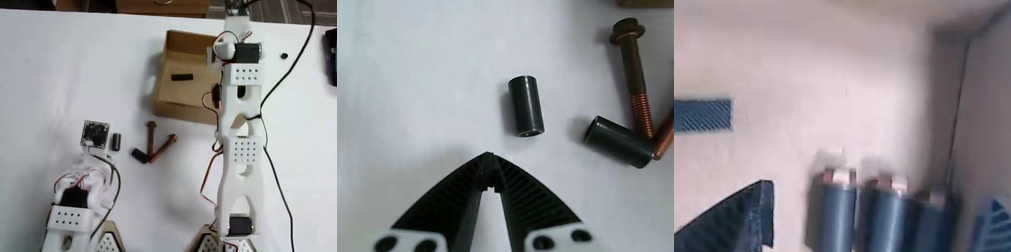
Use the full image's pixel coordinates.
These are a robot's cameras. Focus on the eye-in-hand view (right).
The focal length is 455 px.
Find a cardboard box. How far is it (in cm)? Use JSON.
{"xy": [776, 10], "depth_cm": 25.1}
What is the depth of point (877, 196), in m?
0.226
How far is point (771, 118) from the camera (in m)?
0.245
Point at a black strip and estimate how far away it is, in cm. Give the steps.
Location: (684, 115)
Endpoints: (683, 99), (683, 133)
Size in the image = 133 − 99 = 34 px
Actual size ≈ 1.8 cm
Distance from the camera = focal length × actual size / size in the image = 455 × 1.8 / 34 = 24.1 cm
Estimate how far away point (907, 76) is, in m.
0.249
